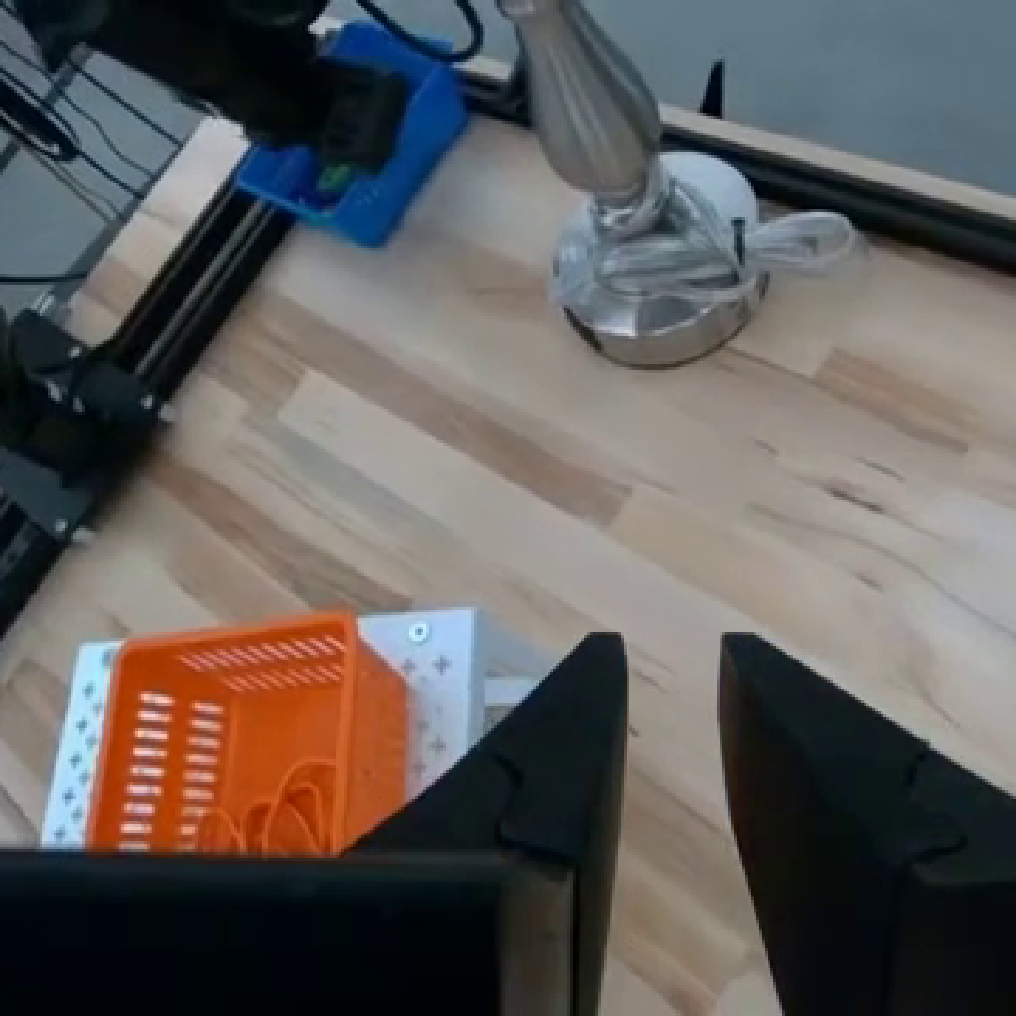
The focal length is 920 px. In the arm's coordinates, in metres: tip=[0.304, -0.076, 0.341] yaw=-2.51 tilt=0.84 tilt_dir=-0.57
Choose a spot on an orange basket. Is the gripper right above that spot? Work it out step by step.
Orange basket: at (255, 732)
Spot straight below the gripper: (902, 846)
Gap right in the picture: about -0.247 m
Gap up in the picture: about 0.043 m
Picture right, in the arm's axes = (cos(yaw), sin(yaw)) = (cos(-2.51), sin(-2.51)) = (-0.807, -0.590)
Picture up, in the arm's axes = (-sin(yaw), cos(yaw)) = (0.590, -0.807)
Move = gap right * picture right + gap up * picture up = -0.247 * (-0.807, -0.590) + 0.043 * (0.590, -0.807) = (0.225, 0.111) m
New position = tip + move = (0.304, -0.076) + (0.225, 0.111) = (0.529, 0.035) m
Length of the move = sqrt(0.225^2 + 0.111^2) = 0.251 m
Lined up (within 0.02 m)? 0.251 >= 0.02, so no
